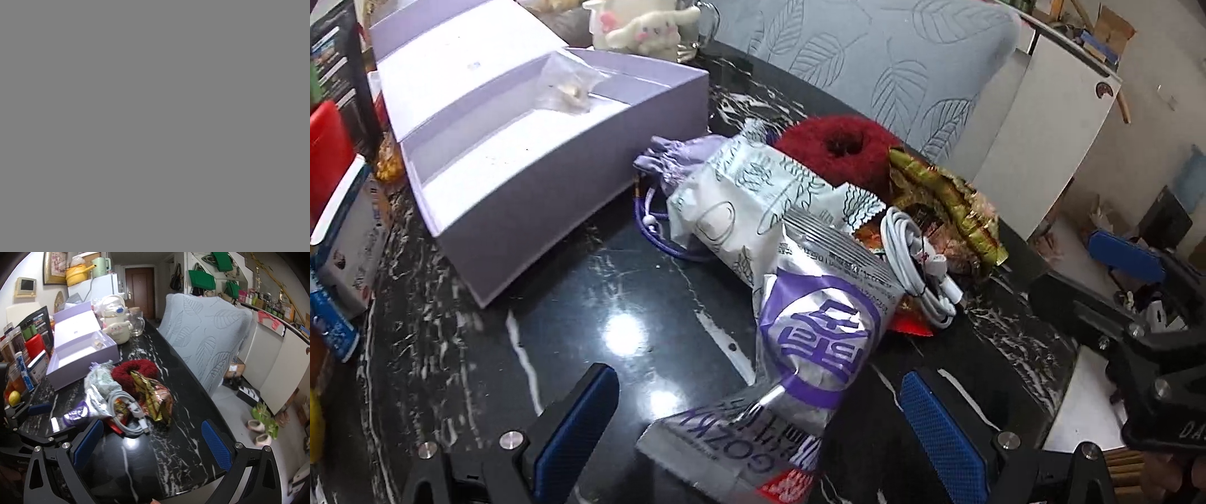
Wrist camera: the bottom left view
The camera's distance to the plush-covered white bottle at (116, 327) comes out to 36.0 cm.
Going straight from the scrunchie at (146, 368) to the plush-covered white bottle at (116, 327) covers 23.6 cm.
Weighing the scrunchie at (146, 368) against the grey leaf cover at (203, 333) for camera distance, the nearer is the scrunchie.
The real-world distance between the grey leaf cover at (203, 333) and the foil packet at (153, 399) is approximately 36.5 cm.
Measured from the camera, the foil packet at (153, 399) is 17.0 cm away.
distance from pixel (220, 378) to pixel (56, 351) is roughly 63.9 cm
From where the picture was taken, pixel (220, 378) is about 35.6 cm away.
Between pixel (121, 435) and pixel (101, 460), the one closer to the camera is pixel (101, 460).
